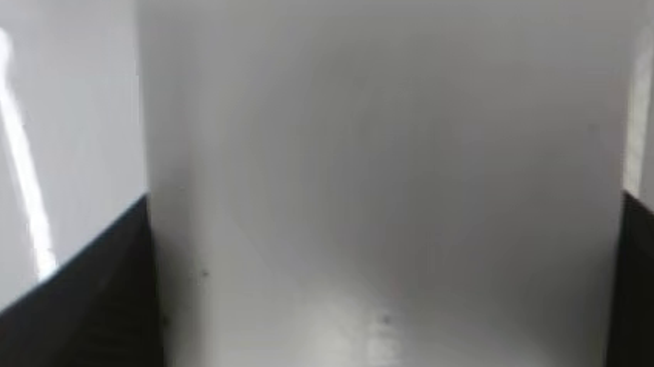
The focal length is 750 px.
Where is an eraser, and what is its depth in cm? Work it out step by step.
Position in the image: (386, 179)
Endpoints: (148, 168), (622, 168)
Size in the image = 622 - 148 = 474 px
Real size ≈ 6.0 cm
Depth = focal length × real size / size in the image = 750 × 6.0 / 474 = 9.5 cm
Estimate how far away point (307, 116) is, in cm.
9.4
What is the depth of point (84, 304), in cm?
8.3
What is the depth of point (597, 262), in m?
0.099
